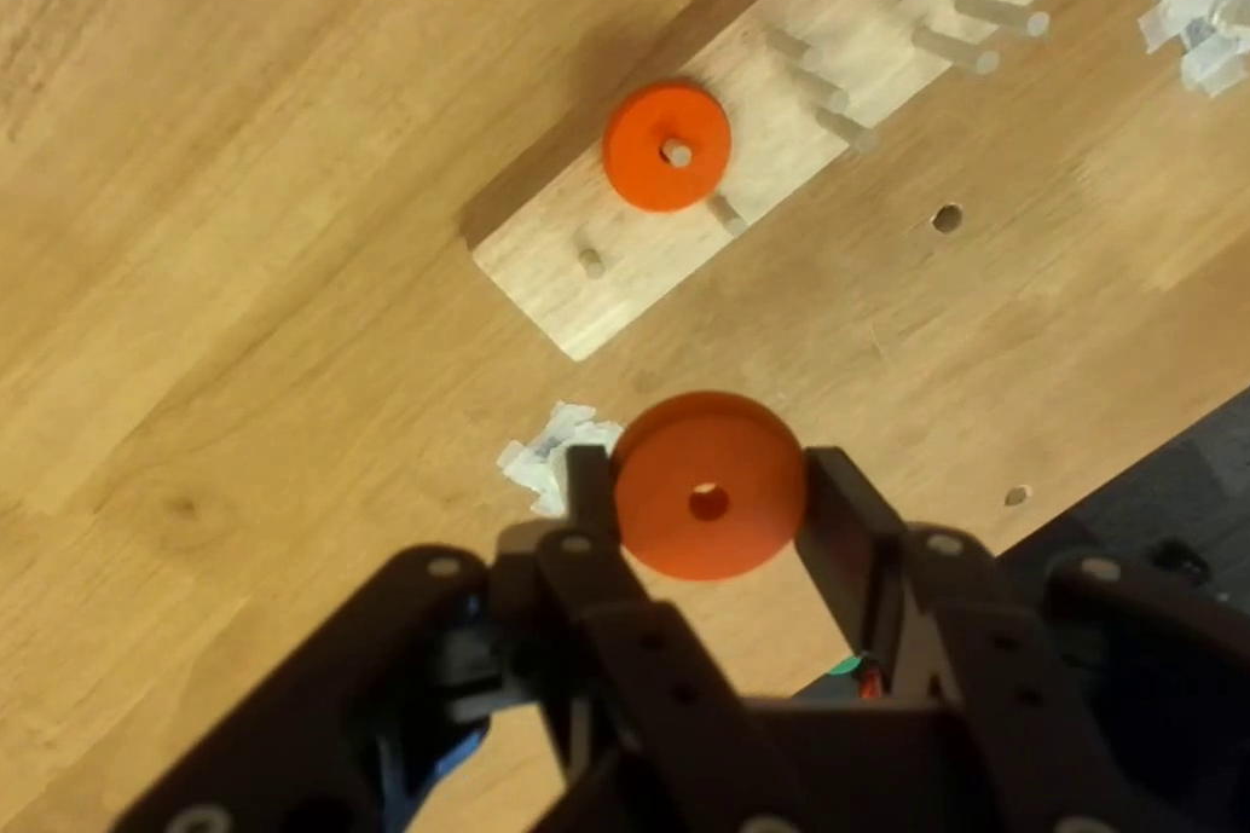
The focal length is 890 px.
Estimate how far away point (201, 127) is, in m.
0.256
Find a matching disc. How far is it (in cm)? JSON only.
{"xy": [637, 144], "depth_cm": 25.2}
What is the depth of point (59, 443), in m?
0.301
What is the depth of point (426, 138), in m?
0.265
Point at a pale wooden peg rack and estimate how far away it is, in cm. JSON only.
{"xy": [655, 253], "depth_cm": 28.0}
